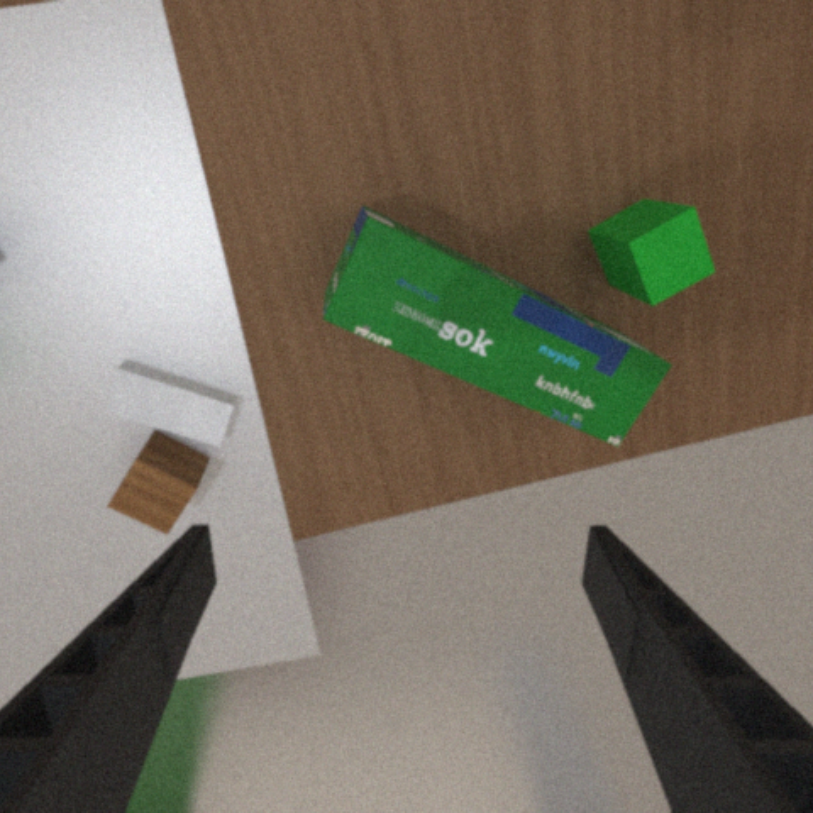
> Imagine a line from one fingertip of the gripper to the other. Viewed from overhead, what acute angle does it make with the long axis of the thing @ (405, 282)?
26°
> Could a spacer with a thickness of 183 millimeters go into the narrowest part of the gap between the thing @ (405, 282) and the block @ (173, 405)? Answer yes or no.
no
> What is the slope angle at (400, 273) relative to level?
0°
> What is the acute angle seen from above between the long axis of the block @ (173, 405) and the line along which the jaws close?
23°
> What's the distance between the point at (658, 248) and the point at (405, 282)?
158 millimeters
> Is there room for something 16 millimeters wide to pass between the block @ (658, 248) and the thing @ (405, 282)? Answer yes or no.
yes
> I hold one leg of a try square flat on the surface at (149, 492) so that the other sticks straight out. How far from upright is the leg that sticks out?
0°
